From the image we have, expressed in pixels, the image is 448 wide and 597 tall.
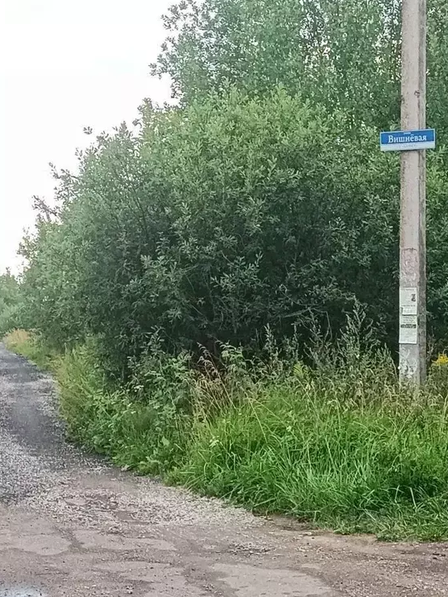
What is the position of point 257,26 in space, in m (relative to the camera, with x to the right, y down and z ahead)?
(0.57, -4.66, 14.20)

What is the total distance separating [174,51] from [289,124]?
7.01m

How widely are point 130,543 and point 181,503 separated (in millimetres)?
1229

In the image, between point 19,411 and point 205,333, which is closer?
point 205,333

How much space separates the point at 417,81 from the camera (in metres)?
8.42

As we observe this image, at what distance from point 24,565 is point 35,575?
0.81ft

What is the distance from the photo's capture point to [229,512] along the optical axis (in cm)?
686

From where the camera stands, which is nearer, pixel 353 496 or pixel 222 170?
pixel 353 496

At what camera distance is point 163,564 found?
5.55 meters

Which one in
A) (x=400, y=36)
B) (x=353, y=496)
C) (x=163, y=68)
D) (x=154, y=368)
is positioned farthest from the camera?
(x=163, y=68)

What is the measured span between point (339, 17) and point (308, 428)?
8.72m

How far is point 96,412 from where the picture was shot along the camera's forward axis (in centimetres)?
1083

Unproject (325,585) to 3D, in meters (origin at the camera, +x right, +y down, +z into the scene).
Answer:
(0.63, 1.76, 5.09)

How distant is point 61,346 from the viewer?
22.0 metres

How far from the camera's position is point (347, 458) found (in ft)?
22.5

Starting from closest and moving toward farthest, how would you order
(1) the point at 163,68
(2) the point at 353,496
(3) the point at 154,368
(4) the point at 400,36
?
(2) the point at 353,496
(3) the point at 154,368
(4) the point at 400,36
(1) the point at 163,68

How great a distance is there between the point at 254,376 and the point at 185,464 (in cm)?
140

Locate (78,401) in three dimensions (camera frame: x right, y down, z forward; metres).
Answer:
(-2.14, 1.52, 12.23)

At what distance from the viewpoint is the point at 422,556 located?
5609 millimetres

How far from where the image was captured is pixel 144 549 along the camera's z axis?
592cm

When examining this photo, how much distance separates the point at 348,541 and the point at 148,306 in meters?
4.56

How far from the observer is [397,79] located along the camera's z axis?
44.5ft

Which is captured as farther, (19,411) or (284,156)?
(19,411)
